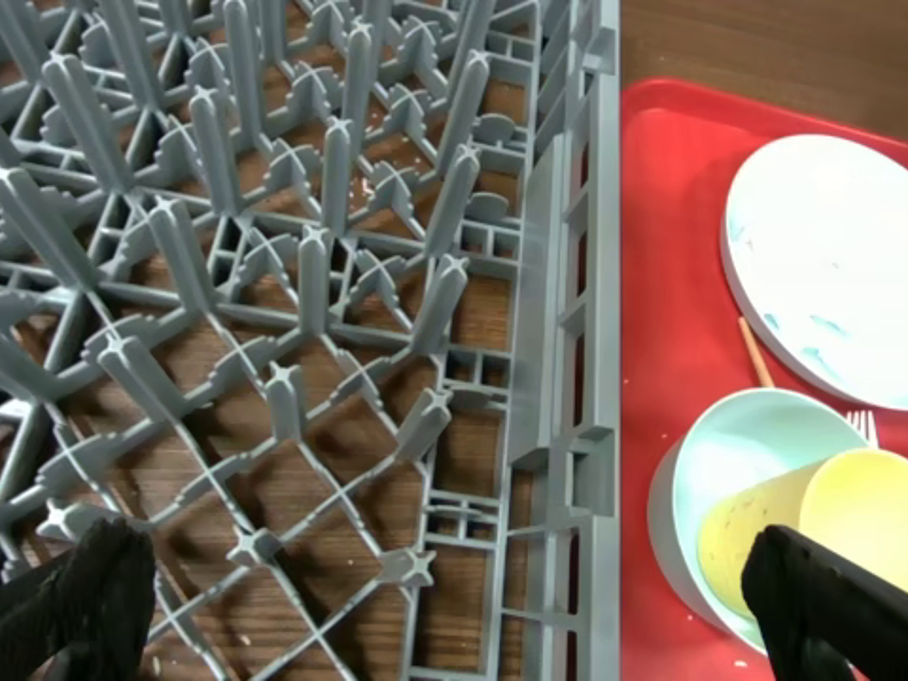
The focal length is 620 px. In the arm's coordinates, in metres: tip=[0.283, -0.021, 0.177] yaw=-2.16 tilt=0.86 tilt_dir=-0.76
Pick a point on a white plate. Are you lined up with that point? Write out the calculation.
White plate: at (857, 277)
Going straight down, the gripper lands at: (367, 580)
Error right in the picture ≈ 0.297 m
Error up in the picture ≈ 0.180 m
Picture right, in the arm's axes = (cos(yaw), sin(yaw)) = (cos(-2.16), sin(-2.16)) = (-0.556, -0.831)
Picture up, in the arm's axes = (-sin(yaw), cos(yaw)) = (0.831, -0.556)
Move = error right × picture right + error up × picture up = 0.297 × (-0.556, -0.831) + 0.180 × (0.831, -0.556) = (-0.016, -0.347) m
Target = tip + move = (0.283, -0.021) + (-0.016, -0.347) = (0.267, -0.368) m
Distance to move = √((-0.016)² + (-0.347)²) = 0.347 m
Lined up (within 0.02 m)? 0.347 ≥ 0.02, so no
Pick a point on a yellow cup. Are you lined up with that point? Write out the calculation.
Yellow cup: at (861, 500)
Going straight down, the gripper lands at: (367, 580)
Error right in the picture ≈ 0.187 m
Error up in the picture ≈ 0.029 m
Picture right, in the arm's axes = (cos(yaw), sin(yaw)) = (cos(-2.16), sin(-2.16)) = (-0.556, -0.831)
Picture up, in the arm's axes = (-sin(yaw), cos(yaw)) = (0.831, -0.556)
Move = error right × picture right + error up × picture up = 0.187 × (-0.556, -0.831) + 0.029 × (0.831, -0.556) = (-0.080, -0.172) m
Target = tip + move = (0.283, -0.021) + (-0.080, -0.172) = (0.203, -0.193) m
Distance to move = √((-0.080)² + (-0.172)²) = 0.190 m
Lined up (within 0.02 m)? 0.190 ≥ 0.02, so no
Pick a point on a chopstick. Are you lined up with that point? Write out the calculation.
Chopstick: at (744, 328)
Going straight down, the gripper lands at: (367, 580)
Error right in the picture ≈ 0.208 m
Error up in the picture ≈ 0.137 m
Picture right, in the arm's axes = (cos(yaw), sin(yaw)) = (cos(-2.16), sin(-2.16)) = (-0.556, -0.831)
Picture up, in the arm's axes = (-sin(yaw), cos(yaw)) = (0.831, -0.556)
Move = error right × picture right + error up × picture up = 0.208 × (-0.556, -0.831) + 0.137 × (0.831, -0.556) = (-0.002, -0.249) m
Target = tip + move = (0.283, -0.021) + (-0.002, -0.249) = (0.281, -0.270) m
Distance to move = √((-0.002)² + (-0.249)²) = 0.249 m
Lined up (within 0.02 m)? 0.249 ≥ 0.02, so no
